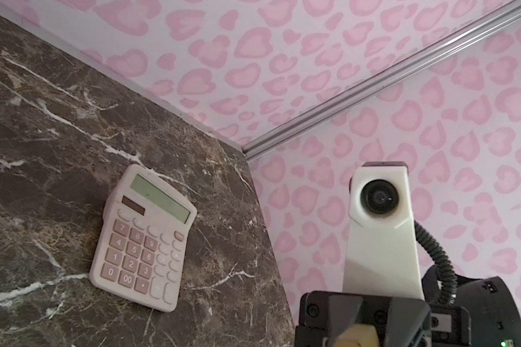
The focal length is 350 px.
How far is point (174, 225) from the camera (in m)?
0.479
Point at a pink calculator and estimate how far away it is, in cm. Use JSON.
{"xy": [137, 267], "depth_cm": 40.5}
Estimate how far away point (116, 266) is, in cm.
38.2
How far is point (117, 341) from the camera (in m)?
0.368
